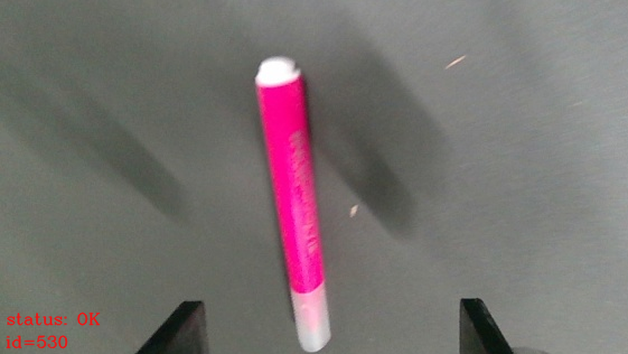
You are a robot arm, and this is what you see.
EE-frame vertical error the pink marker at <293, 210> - Up by 1.8 inches
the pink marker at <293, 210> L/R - Left
